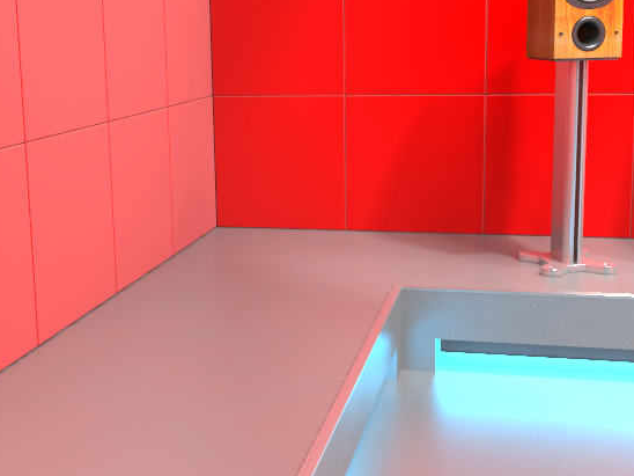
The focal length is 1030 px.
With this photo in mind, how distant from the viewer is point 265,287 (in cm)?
302

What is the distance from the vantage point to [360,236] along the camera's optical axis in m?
3.71

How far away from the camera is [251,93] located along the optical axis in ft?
12.4

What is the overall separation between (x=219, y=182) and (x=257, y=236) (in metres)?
0.30

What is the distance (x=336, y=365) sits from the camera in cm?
234

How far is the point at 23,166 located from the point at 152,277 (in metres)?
0.85

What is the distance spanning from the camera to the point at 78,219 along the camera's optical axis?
2682 mm

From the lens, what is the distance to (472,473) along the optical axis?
93.2 inches

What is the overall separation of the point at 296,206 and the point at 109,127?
3.66 ft

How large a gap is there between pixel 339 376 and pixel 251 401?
0.77ft

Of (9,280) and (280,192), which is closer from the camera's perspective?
(9,280)

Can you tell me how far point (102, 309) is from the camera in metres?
2.80

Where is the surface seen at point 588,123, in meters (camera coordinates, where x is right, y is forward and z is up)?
(0.93, 3.57, 0.39)

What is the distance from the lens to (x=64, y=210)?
2.60 m

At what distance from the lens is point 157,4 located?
3.22 meters

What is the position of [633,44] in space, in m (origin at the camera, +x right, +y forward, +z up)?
(1.06, 3.49, 0.65)

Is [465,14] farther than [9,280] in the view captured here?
Yes

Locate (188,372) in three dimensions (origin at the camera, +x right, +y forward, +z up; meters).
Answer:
(-0.29, 2.30, -0.30)

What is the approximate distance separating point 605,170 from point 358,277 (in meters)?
1.05

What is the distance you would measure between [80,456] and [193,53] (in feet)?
6.63

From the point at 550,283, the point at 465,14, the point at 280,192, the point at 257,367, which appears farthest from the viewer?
the point at 280,192

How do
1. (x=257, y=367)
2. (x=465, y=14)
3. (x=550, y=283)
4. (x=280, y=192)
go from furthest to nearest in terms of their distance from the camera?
(x=280, y=192), (x=465, y=14), (x=550, y=283), (x=257, y=367)

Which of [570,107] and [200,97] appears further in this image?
[200,97]
